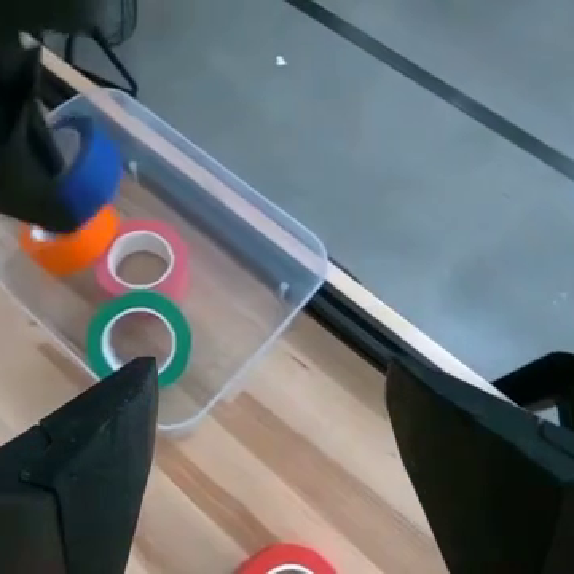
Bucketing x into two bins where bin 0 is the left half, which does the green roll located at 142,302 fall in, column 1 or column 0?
column 0
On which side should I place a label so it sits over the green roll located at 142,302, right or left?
left
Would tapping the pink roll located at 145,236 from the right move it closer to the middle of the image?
no
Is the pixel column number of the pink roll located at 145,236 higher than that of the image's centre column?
no
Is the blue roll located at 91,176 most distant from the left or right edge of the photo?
right
